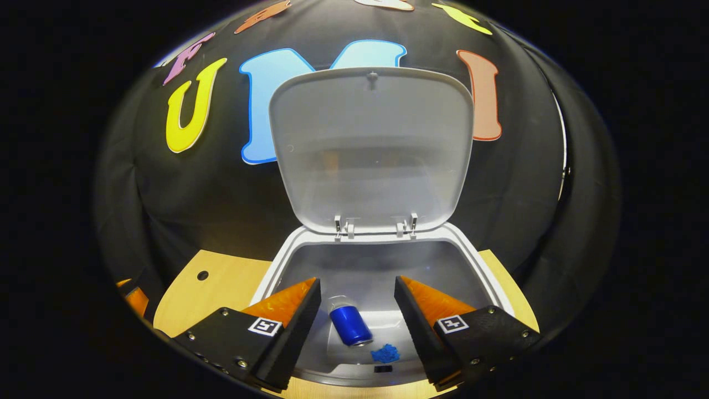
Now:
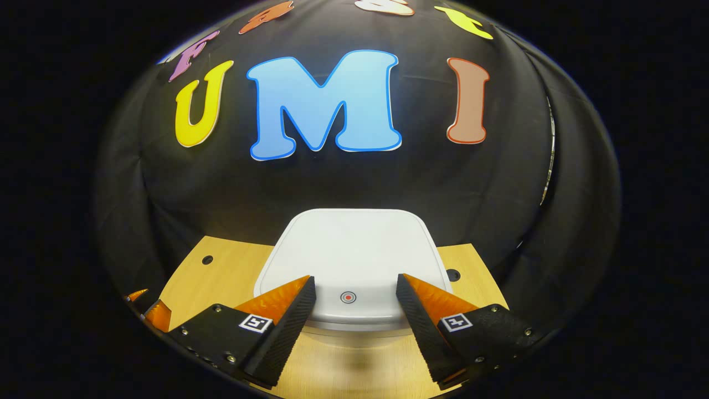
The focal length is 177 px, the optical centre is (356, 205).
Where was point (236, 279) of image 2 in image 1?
[233, 298]
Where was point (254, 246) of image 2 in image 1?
[251, 262]
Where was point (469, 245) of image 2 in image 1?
[488, 251]
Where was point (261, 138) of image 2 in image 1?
[253, 138]
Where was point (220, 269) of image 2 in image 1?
[216, 286]
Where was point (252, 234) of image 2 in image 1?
[249, 249]
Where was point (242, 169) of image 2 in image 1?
[233, 176]
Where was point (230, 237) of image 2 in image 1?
[226, 251]
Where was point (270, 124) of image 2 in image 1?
[263, 121]
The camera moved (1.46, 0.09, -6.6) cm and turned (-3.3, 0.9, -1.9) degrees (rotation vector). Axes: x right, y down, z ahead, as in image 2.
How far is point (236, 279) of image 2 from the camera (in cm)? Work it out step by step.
Same point in image 1: (233, 298)
Lens distortion: too large to triangulate
Estimated depth ~ 42.4 cm
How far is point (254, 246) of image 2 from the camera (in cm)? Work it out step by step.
Same point in image 1: (251, 262)
Lens distortion: too large to triangulate
Estimated depth ~ 56.9 cm
